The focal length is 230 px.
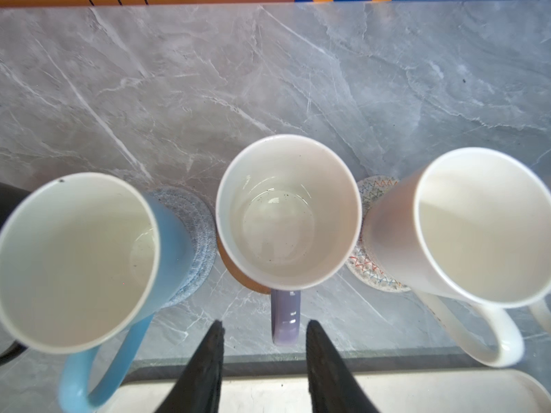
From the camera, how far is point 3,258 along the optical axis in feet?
0.37

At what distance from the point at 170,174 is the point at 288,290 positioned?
0.18m

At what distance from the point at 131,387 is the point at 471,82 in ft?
1.51

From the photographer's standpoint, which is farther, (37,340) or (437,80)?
(437,80)

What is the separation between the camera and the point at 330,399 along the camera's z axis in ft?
0.21

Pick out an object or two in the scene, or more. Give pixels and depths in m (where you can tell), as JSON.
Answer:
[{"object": "brown disc", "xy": [240, 275]}, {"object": "plain white mug", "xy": [479, 229], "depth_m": 0.175}, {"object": "light blue mug", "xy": [75, 261]}, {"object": "lavender mug", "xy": [288, 211], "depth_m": 0.223}, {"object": "lavender handle", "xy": [286, 322], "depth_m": 0.138}, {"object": "white crocheted coaster", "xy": [368, 264], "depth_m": 0.225}]

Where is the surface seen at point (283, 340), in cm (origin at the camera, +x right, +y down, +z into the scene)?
(0.5, 7.6, 14.3)

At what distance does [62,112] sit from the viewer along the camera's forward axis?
0.805ft

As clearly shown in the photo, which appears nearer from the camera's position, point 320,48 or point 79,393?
point 79,393

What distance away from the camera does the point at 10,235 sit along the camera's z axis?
0.379 feet

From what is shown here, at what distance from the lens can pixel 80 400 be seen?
114 millimetres

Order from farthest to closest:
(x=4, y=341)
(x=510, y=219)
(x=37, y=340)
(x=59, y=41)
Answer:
1. (x=59, y=41)
2. (x=4, y=341)
3. (x=510, y=219)
4. (x=37, y=340)

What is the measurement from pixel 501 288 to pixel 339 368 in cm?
13.5

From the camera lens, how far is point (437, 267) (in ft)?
0.42

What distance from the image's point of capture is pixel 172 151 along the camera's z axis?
0.24 m

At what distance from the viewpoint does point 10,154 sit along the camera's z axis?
233 mm

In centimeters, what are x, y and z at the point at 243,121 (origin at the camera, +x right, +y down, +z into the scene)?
(-3.6, -8.9, 25.5)

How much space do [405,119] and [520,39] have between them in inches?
7.58
